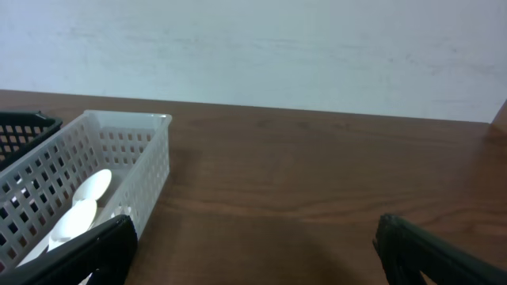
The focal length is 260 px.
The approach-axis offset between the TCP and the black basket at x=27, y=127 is 10.0 inches.
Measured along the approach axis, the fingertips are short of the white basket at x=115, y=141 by 9.9 inches.
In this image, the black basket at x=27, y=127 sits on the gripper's left.
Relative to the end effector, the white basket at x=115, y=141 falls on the left.
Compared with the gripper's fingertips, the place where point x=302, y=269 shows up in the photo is lower.
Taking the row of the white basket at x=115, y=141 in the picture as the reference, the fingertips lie below it.
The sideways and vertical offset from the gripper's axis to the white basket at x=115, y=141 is 7.5 inches to the left and 3.0 inches down.
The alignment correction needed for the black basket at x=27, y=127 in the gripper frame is 12.2 inches to the left and 2.3 inches down.
